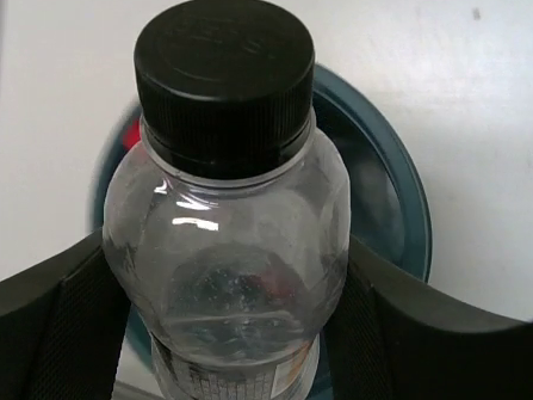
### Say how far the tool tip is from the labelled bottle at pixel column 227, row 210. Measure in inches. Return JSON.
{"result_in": 2.2}

